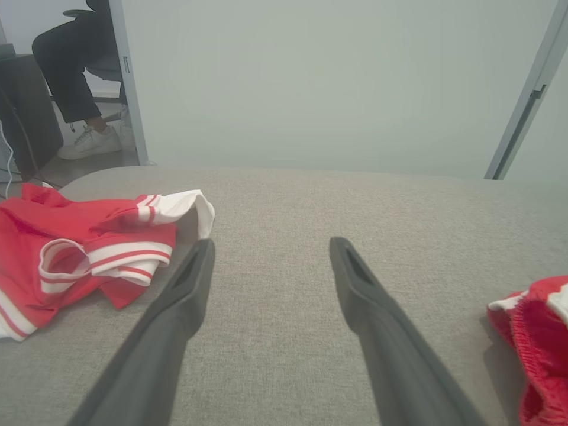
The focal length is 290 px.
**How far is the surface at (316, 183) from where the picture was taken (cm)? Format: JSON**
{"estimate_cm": 45}

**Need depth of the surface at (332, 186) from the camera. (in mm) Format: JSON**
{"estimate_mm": 439}

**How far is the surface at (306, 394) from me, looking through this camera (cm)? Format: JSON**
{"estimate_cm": 19}

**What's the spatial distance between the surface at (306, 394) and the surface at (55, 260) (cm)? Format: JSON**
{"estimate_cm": 21}

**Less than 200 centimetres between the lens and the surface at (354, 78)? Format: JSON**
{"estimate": true}

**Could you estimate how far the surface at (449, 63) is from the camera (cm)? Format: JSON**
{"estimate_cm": 71}

